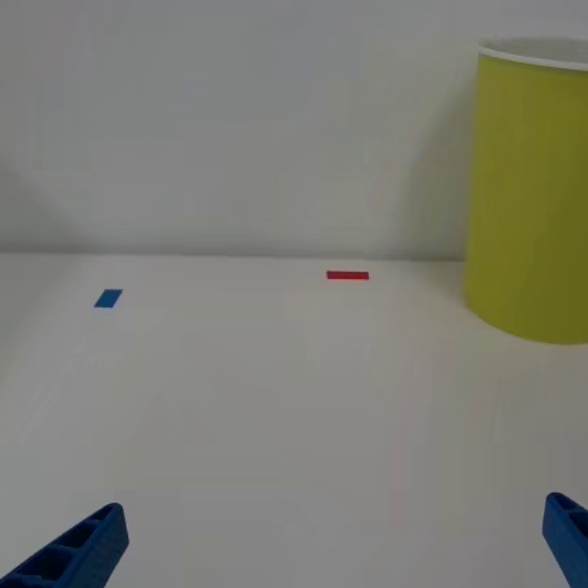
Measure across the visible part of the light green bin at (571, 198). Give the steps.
Actual size ≈ 28.6 cm
Edges: (567, 343), (584, 40)
Size in the image = sqrt((584 - 567)^2 + (343 - 40)^2) = 303 px
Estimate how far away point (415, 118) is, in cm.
56.7
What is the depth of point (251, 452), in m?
0.381
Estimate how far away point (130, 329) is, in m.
0.510
